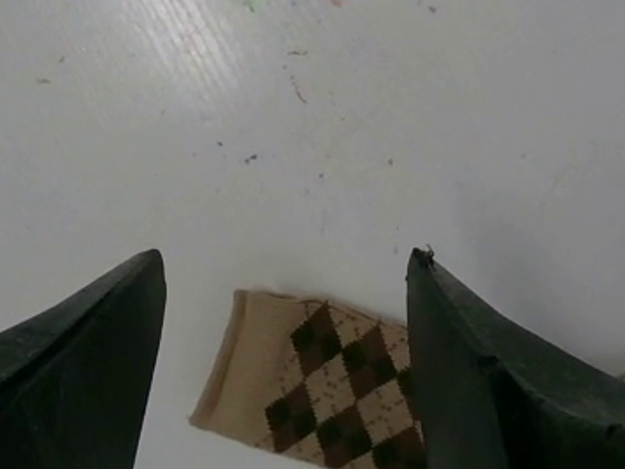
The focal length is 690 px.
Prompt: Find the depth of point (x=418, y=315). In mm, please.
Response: 133 millimetres

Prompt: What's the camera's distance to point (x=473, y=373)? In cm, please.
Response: 8.9 centimetres

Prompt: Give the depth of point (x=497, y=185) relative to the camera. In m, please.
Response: 0.298 metres

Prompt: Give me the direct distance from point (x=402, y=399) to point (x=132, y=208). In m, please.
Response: 0.155 metres

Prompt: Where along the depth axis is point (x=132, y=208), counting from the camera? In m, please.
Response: 0.332 metres

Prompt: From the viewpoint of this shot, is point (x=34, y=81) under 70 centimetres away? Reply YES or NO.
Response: YES

